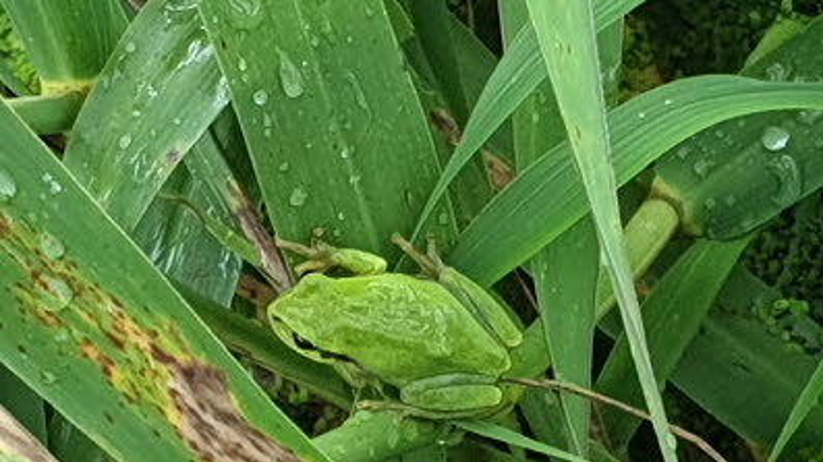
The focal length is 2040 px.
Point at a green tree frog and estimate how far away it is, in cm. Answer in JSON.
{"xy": [401, 330], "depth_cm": 31.1}
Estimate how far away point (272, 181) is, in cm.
31.0
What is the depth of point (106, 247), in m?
0.268
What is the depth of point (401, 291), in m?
0.313
